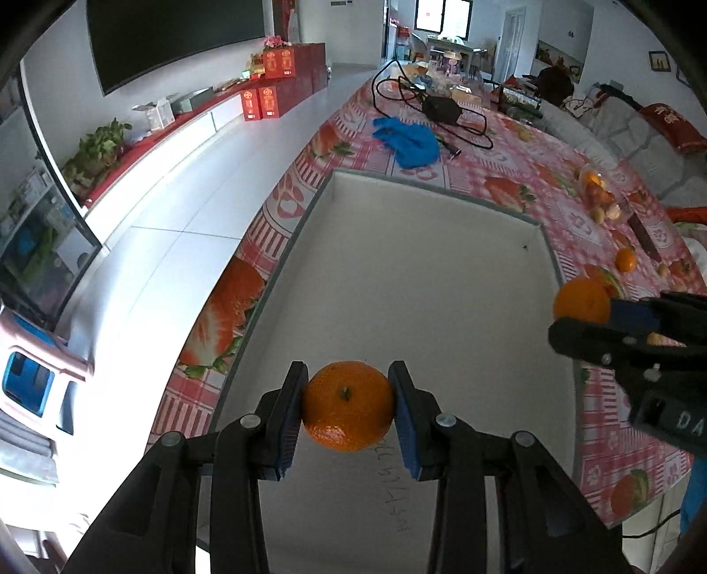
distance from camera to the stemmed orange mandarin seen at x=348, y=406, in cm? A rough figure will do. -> Approximately 9 cm.
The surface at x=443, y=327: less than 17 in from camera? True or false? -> True
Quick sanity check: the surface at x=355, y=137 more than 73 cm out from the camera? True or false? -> False
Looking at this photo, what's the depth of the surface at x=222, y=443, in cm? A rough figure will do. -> It's about 7 cm away.
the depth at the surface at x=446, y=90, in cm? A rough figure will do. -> I'd say 74 cm.
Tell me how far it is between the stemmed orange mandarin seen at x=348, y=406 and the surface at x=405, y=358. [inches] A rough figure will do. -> The distance is about 3 in.
